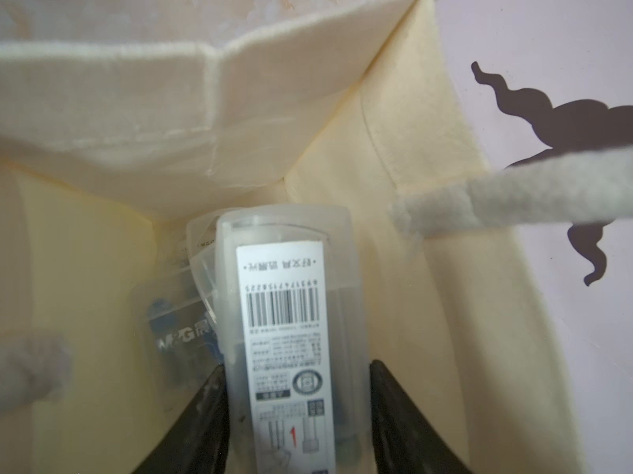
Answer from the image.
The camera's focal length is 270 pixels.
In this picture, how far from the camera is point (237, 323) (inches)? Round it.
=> It's 3in away.
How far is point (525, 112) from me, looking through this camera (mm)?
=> It's 292mm away.
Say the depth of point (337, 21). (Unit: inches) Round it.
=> Roughly 3in from the viewpoint.
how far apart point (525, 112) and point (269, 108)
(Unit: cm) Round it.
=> Approximately 32cm.
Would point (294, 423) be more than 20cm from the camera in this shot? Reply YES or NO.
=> NO
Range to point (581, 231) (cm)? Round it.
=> 29cm or so.
